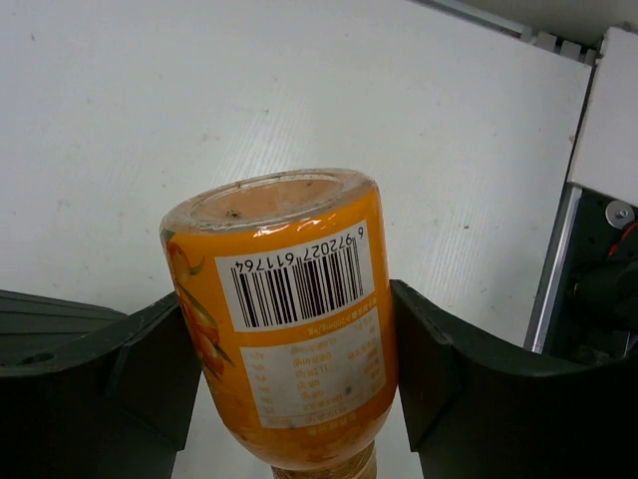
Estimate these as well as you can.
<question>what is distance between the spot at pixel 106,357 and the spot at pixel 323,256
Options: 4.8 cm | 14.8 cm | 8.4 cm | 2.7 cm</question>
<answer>4.8 cm</answer>
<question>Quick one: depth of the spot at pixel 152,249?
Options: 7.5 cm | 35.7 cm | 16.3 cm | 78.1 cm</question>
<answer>35.7 cm</answer>
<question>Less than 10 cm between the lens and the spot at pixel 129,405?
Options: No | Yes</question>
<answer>Yes</answer>
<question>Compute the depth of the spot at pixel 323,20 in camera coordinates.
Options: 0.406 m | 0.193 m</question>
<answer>0.406 m</answer>
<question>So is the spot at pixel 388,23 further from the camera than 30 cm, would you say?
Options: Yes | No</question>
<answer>Yes</answer>
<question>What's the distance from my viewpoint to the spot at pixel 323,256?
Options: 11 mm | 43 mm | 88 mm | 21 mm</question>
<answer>88 mm</answer>
